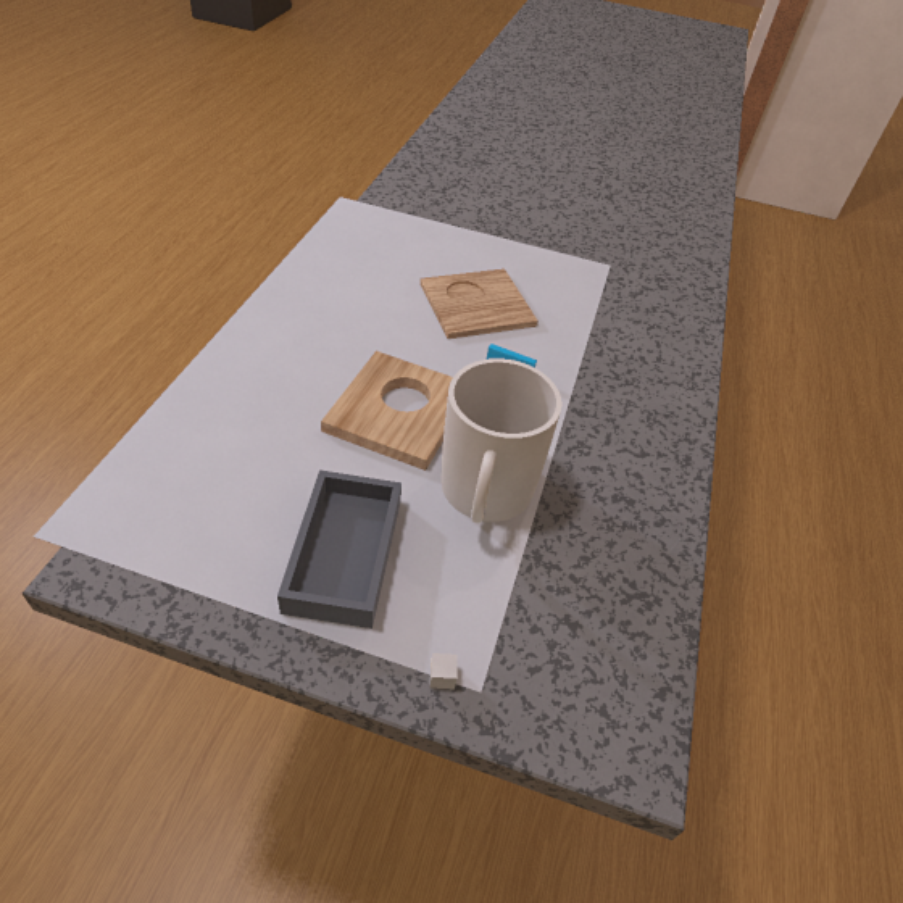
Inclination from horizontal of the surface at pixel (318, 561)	0°
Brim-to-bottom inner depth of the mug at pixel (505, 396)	109 millimeters
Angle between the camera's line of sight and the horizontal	48°
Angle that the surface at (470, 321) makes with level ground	2°
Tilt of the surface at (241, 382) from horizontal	0°
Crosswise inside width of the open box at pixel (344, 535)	60 millimeters
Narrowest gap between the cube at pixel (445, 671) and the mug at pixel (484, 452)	110 millimeters
